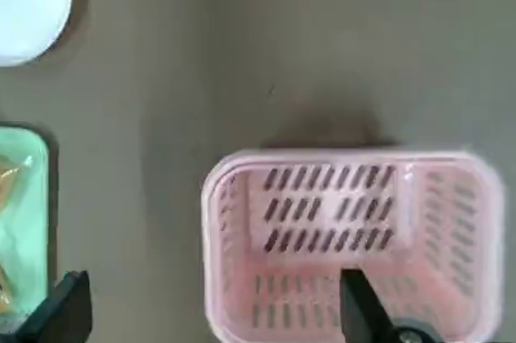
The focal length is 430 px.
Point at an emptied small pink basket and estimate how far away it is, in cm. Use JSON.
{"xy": [291, 217], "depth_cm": 55.2}
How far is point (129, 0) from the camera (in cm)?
54.0
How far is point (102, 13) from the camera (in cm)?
54.4
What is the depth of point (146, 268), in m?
0.574
